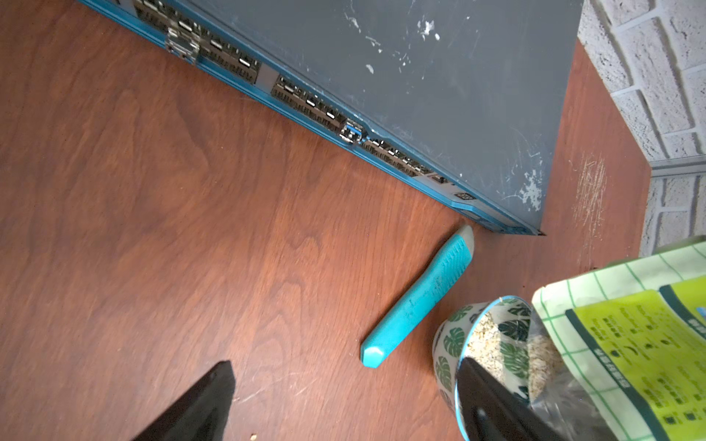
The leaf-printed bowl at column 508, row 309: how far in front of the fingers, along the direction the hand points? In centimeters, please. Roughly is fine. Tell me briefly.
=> Close to 11 centimetres.
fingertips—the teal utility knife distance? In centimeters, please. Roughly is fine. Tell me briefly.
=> The teal utility knife is 15 centimetres away.
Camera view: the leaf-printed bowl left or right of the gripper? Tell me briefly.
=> Easy: right.
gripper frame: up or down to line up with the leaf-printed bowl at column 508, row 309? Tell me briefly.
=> Go down.
